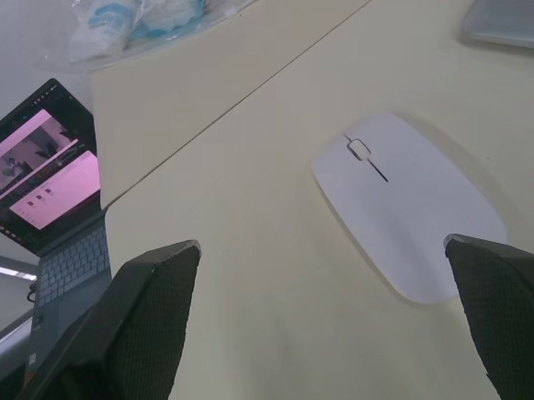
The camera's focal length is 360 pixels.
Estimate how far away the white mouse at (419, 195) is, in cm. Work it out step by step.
Real span ≈ 5.7 cm
Edge pixels: (362, 246), (454, 166)
Apparent span = √((454 - 362)² + (246 - 166)²) = 122 px
Depth = focal length × real span / apparent span = 360 × 5.7 / 122 = 16.8 cm
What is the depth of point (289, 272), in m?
0.20
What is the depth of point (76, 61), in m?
0.43
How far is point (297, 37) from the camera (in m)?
0.30
